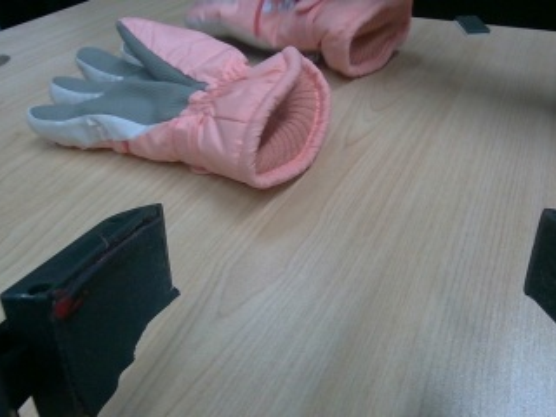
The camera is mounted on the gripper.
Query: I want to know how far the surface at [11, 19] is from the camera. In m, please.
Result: The depth is 1.577 meters.
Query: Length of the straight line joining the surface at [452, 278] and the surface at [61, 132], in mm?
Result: ~247 millimeters
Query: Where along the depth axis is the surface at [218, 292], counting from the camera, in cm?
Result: It's about 16.4 centimeters away.
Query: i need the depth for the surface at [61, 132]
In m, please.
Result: Close to 0.254 meters.
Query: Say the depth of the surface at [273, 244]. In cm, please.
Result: Approximately 18.1 centimeters.
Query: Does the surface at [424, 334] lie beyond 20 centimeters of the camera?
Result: Nope.
